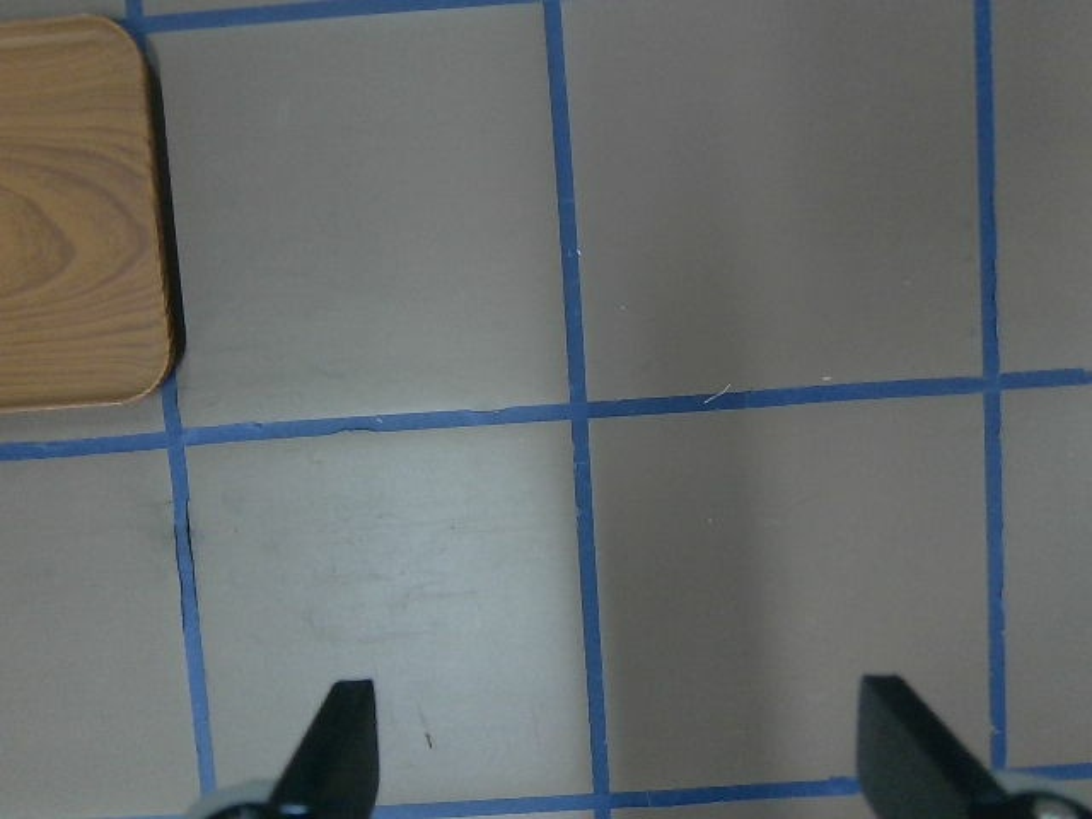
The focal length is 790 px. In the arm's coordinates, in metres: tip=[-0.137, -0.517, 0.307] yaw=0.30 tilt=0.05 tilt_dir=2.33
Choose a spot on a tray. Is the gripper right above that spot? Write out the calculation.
Tray: pixel (79, 220)
Going straight down, the gripper lands at: (584, 479)
Offset right in the picture ≈ -0.294 m
Offset up in the picture ≈ 0.156 m
Picture right, in the arm's axes = (cos(yaw), sin(yaw)) = (cos(0.30), sin(0.30)) = (0.955, 0.296)
Picture up, in the arm's axes = (-sin(yaw), cos(yaw)) = (-0.296, 0.955)
Move = offset right * picture right + offset up * picture up = -0.294 * (0.955, 0.296) + 0.156 * (-0.296, 0.955) = (-0.327, 0.062) m
New position = tip + move = (-0.137, -0.517) + (-0.327, 0.062) = (-0.464, -0.455) m
Length of the move = sqrt((-0.327)^2 + 0.062^2) = 0.333 m
Lined up (within 0.02 m)? 0.333 >= 0.02, so no
